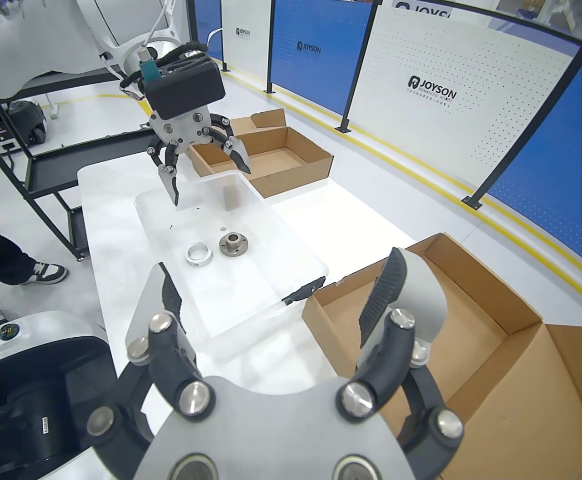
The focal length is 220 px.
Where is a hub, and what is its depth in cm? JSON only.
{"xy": [233, 243], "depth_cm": 41.7}
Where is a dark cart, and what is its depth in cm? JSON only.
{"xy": [51, 172], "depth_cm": 100.9}
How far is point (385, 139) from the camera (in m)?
2.08
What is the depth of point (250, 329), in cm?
29.3
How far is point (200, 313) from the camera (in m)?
0.34
